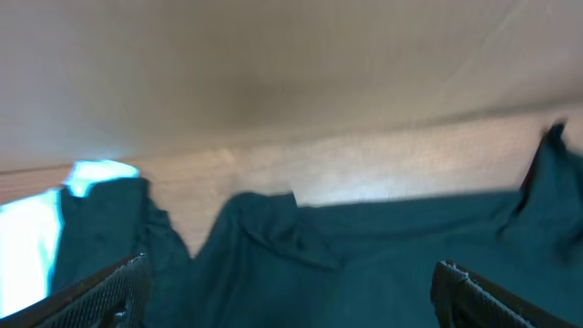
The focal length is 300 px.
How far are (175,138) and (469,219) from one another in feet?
1.420

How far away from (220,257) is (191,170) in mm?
145

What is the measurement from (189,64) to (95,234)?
291 mm

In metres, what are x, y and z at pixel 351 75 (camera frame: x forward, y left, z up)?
(0.318, -0.063, 0.096)

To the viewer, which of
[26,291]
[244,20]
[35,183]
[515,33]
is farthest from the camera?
[35,183]

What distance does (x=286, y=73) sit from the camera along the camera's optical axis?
0.985ft

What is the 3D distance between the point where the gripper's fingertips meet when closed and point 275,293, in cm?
32.4

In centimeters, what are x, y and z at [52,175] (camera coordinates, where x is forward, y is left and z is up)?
(46.3, 38.0, -1.7)

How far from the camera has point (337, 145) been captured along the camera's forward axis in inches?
18.59

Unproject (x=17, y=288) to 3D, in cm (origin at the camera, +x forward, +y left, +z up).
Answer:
(39.3, 36.8, -16.5)

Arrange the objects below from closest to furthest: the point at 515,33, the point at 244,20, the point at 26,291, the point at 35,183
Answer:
the point at 244,20 < the point at 515,33 < the point at 26,291 < the point at 35,183

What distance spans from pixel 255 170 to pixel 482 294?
1.326ft

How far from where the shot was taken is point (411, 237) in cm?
41.2

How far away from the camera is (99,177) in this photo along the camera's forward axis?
0.445m

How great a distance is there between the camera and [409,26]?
0.848ft

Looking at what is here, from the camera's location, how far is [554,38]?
0.311 meters

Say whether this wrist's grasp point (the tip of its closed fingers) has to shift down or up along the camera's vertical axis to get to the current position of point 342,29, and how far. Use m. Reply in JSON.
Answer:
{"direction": "up", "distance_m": 0.149}

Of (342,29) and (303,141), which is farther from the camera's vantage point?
(303,141)

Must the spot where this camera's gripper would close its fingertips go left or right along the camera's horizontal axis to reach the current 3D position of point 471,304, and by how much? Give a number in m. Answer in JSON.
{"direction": "right", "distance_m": 0.047}

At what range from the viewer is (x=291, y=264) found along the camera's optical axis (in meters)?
0.401

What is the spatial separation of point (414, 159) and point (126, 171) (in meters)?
0.445

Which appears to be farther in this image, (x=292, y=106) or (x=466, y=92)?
(x=466, y=92)

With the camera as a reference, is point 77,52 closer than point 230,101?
Yes

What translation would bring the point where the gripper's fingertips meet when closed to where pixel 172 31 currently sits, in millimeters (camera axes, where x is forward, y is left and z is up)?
(133, 92, 137)

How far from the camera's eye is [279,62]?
0.922ft

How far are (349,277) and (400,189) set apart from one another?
0.149m

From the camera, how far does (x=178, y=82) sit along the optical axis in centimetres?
29.1
